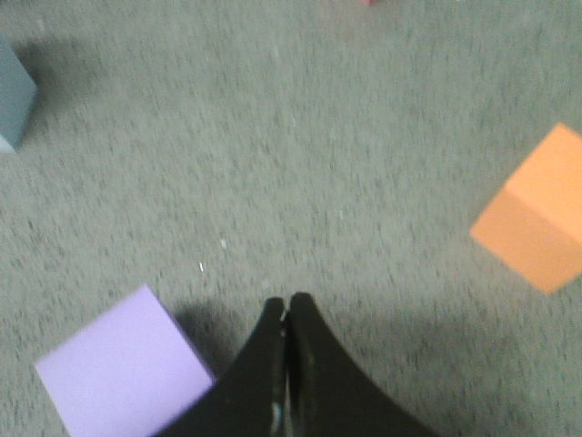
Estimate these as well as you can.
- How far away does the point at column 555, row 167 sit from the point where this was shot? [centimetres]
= 25.7
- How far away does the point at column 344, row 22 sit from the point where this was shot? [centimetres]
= 39.9
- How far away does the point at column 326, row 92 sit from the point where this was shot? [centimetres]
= 36.3
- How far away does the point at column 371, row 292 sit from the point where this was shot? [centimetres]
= 28.7
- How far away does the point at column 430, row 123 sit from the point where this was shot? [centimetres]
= 34.9
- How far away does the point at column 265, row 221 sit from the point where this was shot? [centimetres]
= 31.0
